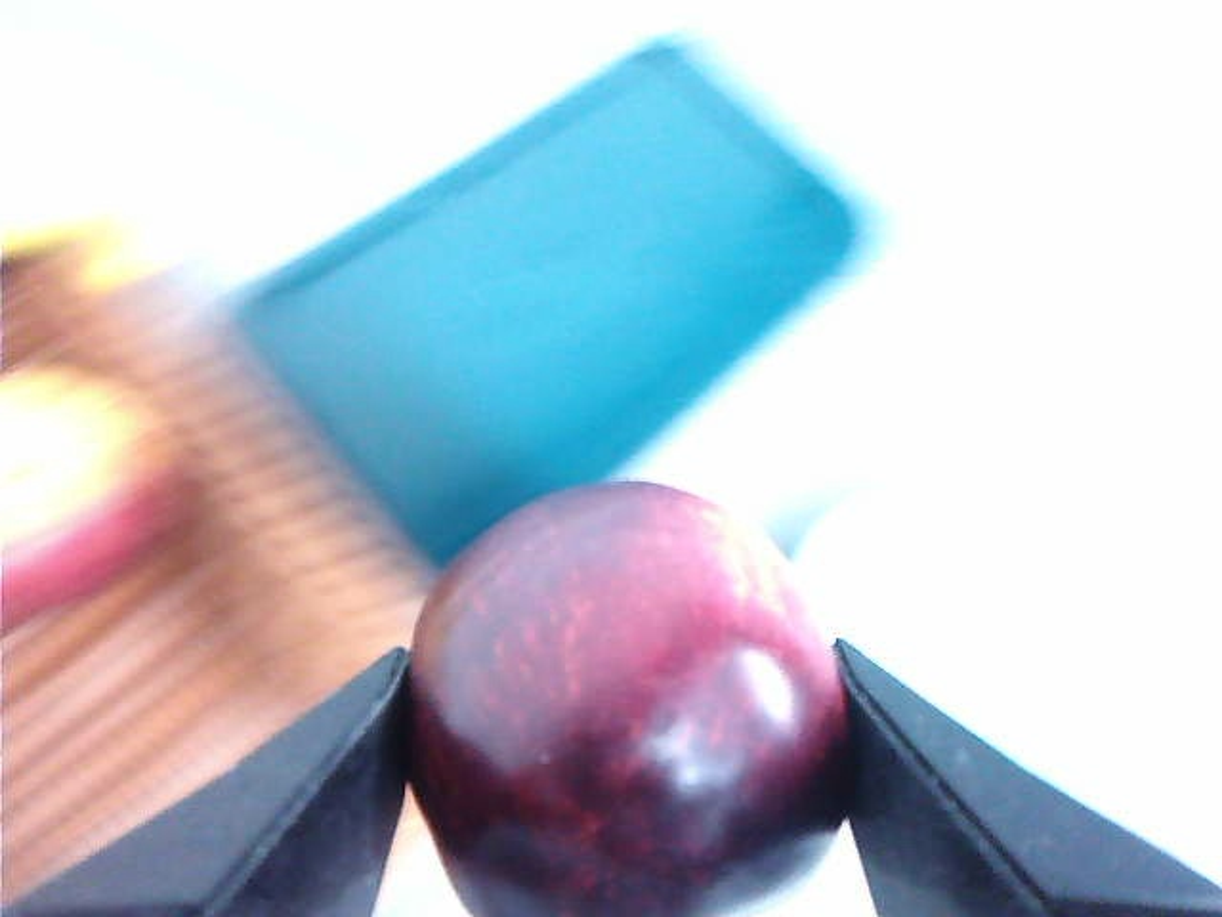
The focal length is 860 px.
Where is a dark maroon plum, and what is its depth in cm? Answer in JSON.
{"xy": [631, 726], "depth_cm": 9.1}
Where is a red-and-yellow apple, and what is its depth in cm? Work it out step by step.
Position in the image: (90, 472)
Opposite edges: (92, 375), (92, 591)
Span in the image = 591 - 375 = 216 px
Physical span: about 7.2 cm
Distance from the camera = focal length * physical span / span in the image = 860 * 7.2 / 216 = 28.7 cm
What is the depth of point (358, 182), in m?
0.391
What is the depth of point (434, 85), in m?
0.416
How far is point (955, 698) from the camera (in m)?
0.342
